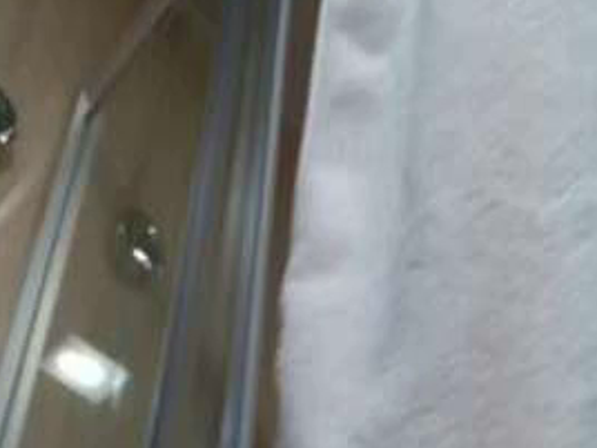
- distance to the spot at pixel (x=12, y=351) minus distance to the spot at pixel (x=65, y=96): -265 millimeters
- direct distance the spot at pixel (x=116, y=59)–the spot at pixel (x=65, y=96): 119 millimeters
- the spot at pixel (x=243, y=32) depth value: 784 millimeters
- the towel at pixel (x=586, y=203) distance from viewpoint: 361 millimeters
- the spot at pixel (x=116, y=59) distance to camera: 1078 millimeters
